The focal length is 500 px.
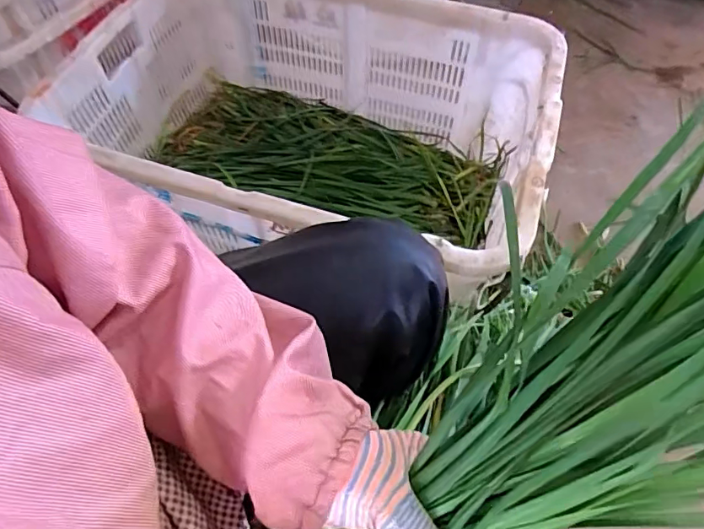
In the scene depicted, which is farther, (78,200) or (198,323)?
(198,323)

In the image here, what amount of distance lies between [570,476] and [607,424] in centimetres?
3.4

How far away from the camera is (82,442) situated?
230 millimetres

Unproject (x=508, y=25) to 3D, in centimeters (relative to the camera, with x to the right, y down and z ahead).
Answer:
(25.0, -38.2, 77.8)

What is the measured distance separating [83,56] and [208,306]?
591 mm

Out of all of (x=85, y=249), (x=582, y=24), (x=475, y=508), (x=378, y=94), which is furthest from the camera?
(x=582, y=24)

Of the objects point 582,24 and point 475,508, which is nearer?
point 475,508

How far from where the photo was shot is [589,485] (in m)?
0.272

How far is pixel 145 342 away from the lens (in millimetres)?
314

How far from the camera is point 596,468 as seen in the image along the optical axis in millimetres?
271

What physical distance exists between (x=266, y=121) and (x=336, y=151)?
163mm

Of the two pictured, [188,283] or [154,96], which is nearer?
[188,283]

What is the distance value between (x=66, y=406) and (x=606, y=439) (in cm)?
26.7

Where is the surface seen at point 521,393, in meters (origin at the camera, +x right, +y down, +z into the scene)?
(0.095, 0.072, 0.285)

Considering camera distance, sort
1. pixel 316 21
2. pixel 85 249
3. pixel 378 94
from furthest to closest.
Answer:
pixel 378 94, pixel 316 21, pixel 85 249

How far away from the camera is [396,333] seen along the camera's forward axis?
41.1cm

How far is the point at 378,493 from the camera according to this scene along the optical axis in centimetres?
28.8

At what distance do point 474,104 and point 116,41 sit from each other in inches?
24.23

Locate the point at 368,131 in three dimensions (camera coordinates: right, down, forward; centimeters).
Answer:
(3.1, -25.9, 95.3)

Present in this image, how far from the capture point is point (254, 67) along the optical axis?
960mm

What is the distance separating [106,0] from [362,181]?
52.6 cm

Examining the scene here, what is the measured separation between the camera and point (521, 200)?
1.886 ft

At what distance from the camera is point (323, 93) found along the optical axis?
3.236ft
